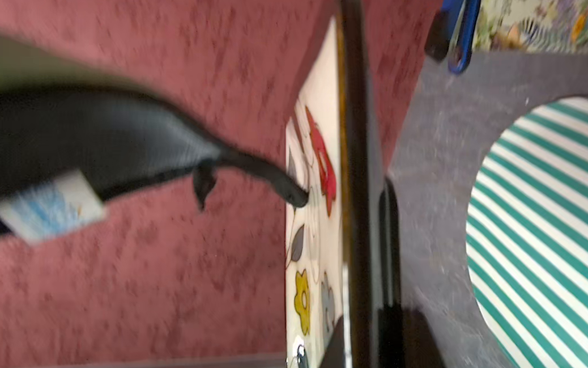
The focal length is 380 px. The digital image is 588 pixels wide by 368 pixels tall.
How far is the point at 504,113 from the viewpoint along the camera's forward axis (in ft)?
1.360

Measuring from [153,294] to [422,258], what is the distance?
468mm

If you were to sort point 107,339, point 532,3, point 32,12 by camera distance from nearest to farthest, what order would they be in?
point 532,3
point 32,12
point 107,339

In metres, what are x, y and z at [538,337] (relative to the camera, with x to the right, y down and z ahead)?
(0.235, 0.139, 0.351)

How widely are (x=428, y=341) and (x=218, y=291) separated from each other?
72.9 centimetres

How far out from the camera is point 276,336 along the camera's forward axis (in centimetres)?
85.9

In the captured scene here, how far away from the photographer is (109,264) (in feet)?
2.330

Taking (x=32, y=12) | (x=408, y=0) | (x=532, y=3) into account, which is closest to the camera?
(x=532, y=3)

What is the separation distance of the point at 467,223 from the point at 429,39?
0.237 m

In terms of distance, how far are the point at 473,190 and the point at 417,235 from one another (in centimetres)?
13.1

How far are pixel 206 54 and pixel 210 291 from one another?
402mm

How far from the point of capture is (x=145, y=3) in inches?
21.65

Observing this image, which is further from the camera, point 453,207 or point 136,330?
point 136,330

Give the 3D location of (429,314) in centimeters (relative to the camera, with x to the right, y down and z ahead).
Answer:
(18.5, 16.4, 51.9)

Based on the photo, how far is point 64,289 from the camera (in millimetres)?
711

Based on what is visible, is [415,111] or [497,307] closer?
[497,307]

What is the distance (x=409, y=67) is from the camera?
65.8cm

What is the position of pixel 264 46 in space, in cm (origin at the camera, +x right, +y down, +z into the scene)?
(-4.4, -20.2, 60.1)

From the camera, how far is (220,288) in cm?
77.7

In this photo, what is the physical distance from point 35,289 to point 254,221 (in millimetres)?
322

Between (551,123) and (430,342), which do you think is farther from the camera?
(551,123)

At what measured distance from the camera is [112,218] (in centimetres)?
67.6

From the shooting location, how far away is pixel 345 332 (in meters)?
0.077
